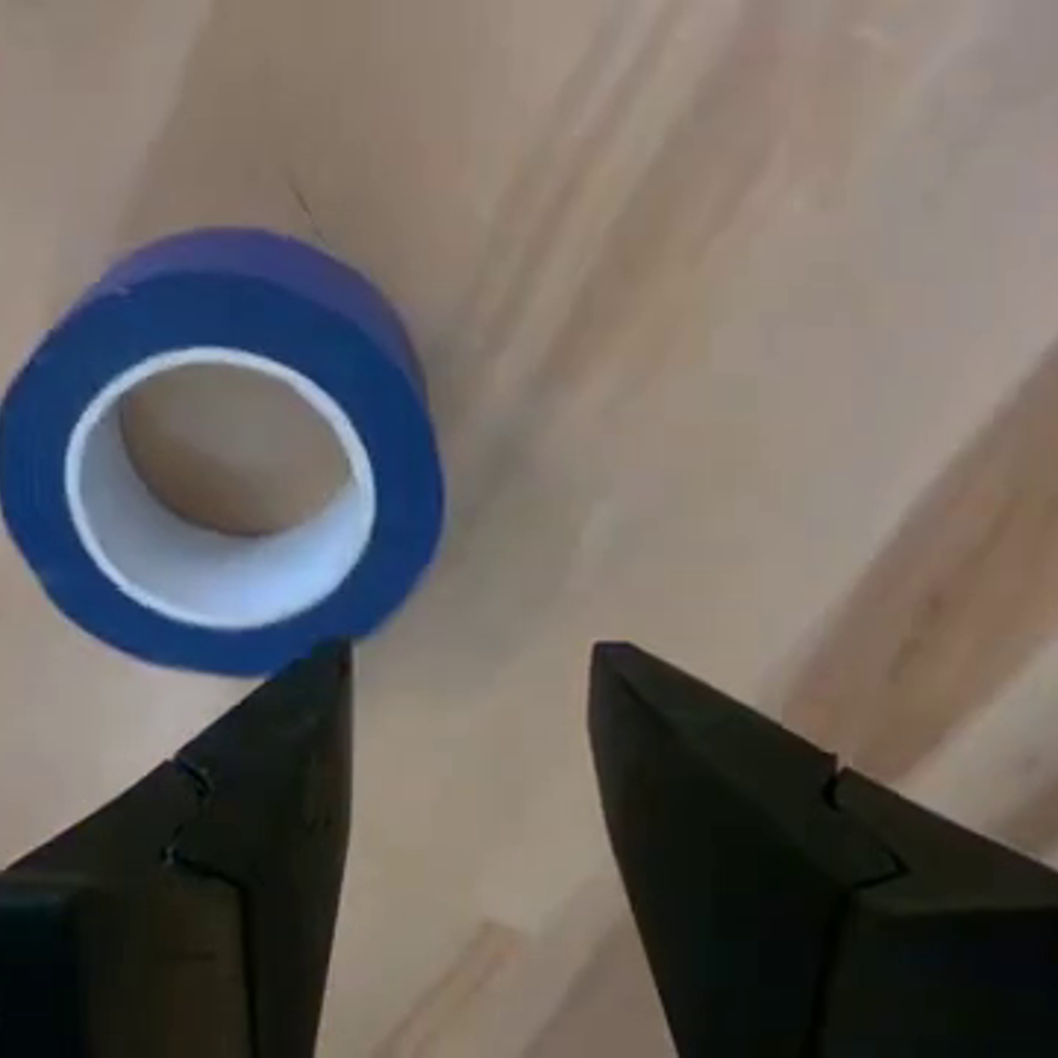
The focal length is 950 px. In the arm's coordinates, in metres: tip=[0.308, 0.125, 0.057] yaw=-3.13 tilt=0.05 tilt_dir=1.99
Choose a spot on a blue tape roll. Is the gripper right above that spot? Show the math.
Blue tape roll: pixel (210, 601)
Where the gripper would land: (443, 527)
Error right in the image ≈ -0.036 m
Error up in the image ≈ -0.002 m
Image right, in the arm's axes = (cos(yaw), sin(yaw)) = (cos(-3.13), sin(-3.13)) = (-1.000, -0.012)
Image up, in the arm's axes = (-sin(yaw), cos(yaw)) = (0.012, -1.000)
Move = error right * image right + error up * image up = -0.036 * (-1.000, -0.012) + (-0.002) * (0.012, -1.000) = (0.036, 0.002) m
New position = tip + move = (0.308, 0.125) + (0.036, 0.002) = (0.344, 0.127) m
Distance to move = sqrt(0.036^2 + 0.002^2) = 0.036 m
Lined up (within 0.02 m)? 0.036 >= 0.02, so no
